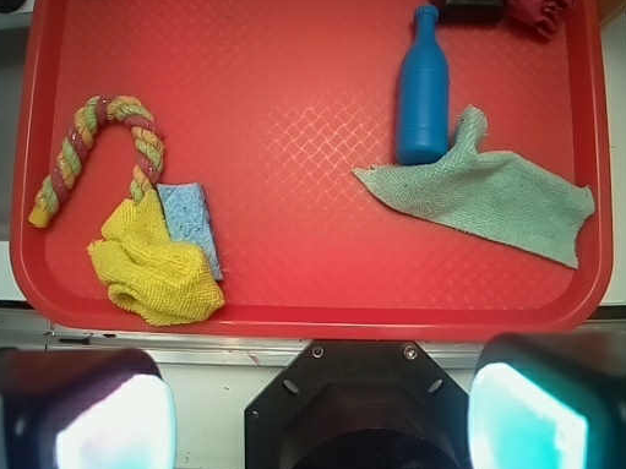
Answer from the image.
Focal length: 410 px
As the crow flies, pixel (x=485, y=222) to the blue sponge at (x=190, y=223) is 20 cm.
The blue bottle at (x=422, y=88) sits 26 cm from the camera.
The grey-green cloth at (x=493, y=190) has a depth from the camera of 27 cm.
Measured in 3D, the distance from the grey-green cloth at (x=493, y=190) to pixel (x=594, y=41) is 13 cm.
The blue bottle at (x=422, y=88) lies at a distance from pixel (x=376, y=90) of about 3 cm.
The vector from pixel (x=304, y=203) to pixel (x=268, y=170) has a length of 3 cm.
